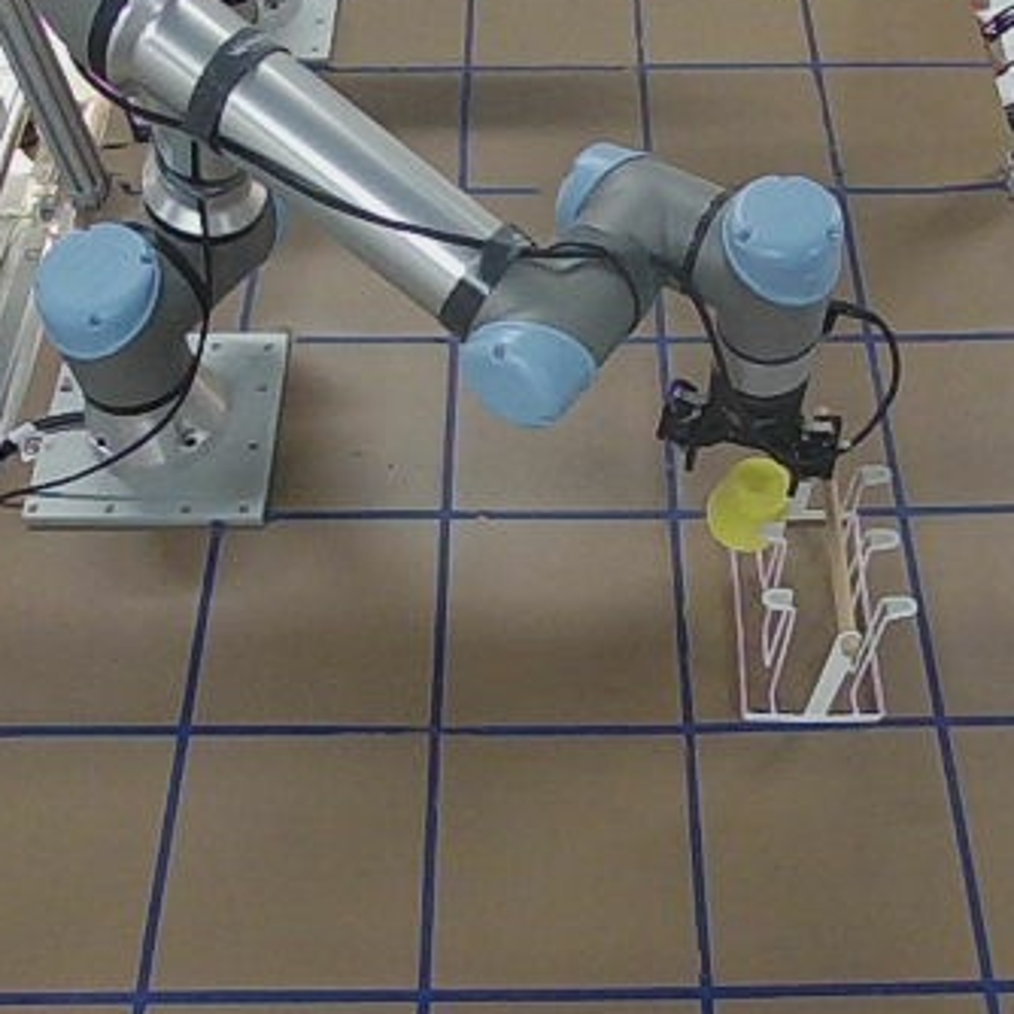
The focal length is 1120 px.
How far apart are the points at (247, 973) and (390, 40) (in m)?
1.247
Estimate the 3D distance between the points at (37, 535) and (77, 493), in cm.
5.9
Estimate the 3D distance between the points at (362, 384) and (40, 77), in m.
0.493
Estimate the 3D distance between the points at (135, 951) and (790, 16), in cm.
145.7
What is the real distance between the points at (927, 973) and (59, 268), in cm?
99.4
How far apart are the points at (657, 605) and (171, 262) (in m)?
0.572
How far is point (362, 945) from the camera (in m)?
0.966
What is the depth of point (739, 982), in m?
0.950
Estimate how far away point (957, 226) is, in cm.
138.7
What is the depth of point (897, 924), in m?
0.972
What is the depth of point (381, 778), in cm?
103.8
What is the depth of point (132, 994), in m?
0.948
